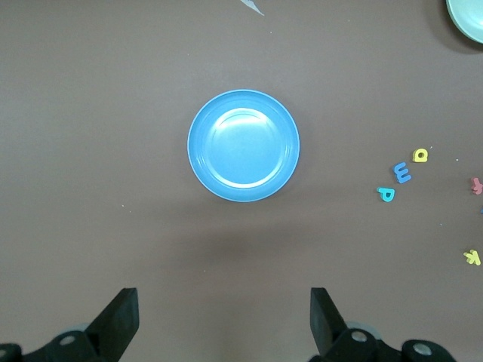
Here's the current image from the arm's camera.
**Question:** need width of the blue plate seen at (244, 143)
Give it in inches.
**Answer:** 7.8 inches.

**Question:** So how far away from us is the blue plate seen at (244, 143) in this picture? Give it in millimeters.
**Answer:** 532 millimeters.

